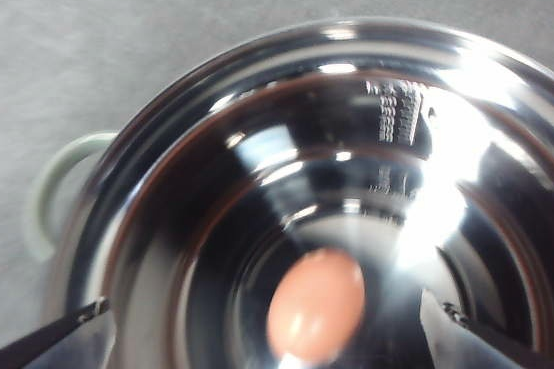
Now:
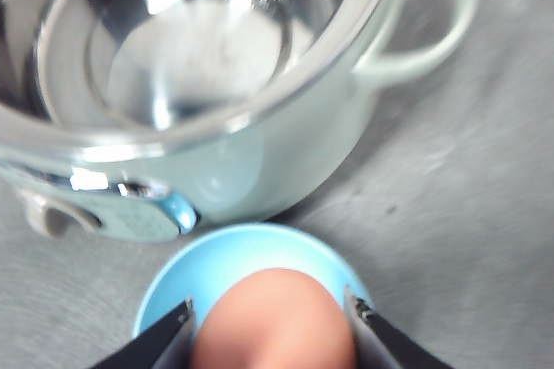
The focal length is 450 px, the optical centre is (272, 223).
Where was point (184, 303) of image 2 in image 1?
on the gripper
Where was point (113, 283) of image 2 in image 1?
out of view
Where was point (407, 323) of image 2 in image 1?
out of view
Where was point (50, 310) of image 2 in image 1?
out of view
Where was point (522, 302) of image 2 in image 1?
out of view
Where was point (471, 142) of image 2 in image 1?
out of view
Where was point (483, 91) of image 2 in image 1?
out of view
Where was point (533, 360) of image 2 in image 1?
out of view
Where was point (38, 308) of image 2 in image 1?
out of view
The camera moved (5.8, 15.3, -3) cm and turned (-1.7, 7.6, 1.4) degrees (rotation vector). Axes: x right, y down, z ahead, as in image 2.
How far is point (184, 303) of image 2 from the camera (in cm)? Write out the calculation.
Same point in image 1: it moves with the camera, so can't triangulate
Depth by eye ≈ 12.6 cm
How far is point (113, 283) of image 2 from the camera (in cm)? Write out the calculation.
Same point in image 1: out of view, so can't triangulate
Depth by eye ≈ 29.3 cm
